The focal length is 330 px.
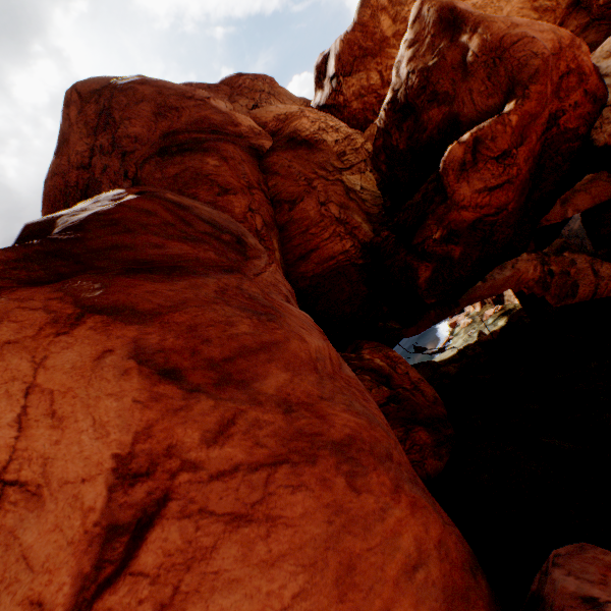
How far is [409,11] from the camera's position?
24930 millimetres

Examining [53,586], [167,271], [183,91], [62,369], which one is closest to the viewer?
[53,586]

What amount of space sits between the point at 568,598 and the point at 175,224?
1294 centimetres

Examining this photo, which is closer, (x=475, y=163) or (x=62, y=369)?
(x=62, y=369)

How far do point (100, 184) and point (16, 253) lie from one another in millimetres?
15812

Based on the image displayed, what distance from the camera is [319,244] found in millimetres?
19820

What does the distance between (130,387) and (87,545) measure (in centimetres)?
246

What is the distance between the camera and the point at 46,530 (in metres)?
5.26

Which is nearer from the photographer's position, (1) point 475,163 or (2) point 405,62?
(1) point 475,163

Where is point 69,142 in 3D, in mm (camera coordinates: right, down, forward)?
(-18520, -12865, 25270)

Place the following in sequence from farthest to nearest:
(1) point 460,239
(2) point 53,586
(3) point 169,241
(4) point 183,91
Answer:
(4) point 183,91 > (1) point 460,239 > (3) point 169,241 > (2) point 53,586

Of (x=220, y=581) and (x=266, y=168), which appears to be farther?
(x=266, y=168)

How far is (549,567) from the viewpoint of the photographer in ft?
23.1

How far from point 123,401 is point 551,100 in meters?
19.1

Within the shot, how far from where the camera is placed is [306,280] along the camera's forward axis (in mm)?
20513

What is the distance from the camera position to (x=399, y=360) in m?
16.9

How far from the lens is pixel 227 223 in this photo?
42.9ft

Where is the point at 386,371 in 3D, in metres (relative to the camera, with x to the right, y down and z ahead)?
(3.98, 3.21, 16.10)

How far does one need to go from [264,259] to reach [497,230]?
11.2 meters

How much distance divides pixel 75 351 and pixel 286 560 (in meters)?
5.51

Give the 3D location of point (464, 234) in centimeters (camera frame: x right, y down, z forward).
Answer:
(756, -337, 1548)

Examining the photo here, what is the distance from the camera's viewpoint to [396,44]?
2643cm

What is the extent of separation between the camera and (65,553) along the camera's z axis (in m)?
5.10
